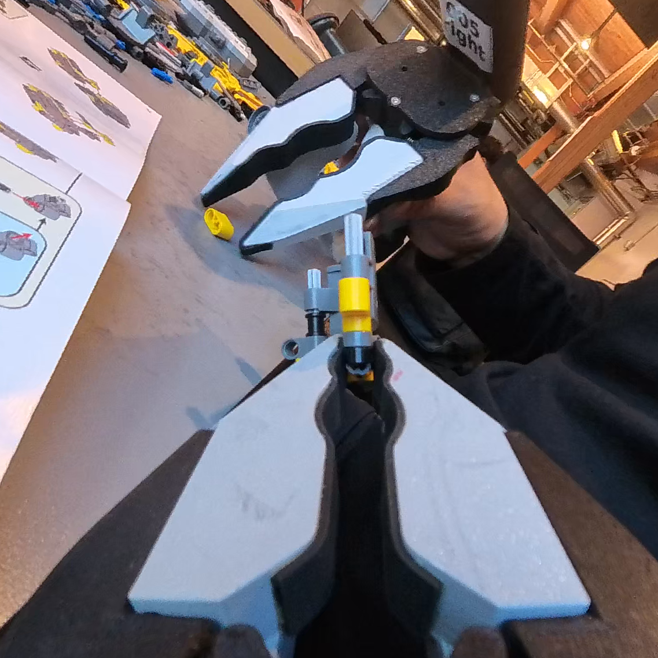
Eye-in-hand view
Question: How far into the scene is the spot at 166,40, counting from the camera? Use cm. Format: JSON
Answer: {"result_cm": 45.8}

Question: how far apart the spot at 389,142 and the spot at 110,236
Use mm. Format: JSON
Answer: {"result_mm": 180}

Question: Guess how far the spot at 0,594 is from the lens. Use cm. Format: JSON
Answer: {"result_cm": 7.2}

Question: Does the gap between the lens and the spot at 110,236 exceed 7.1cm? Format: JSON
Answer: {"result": true}

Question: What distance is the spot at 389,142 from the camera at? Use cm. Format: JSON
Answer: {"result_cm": 25.5}

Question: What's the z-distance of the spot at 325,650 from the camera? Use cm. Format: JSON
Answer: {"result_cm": 10.8}

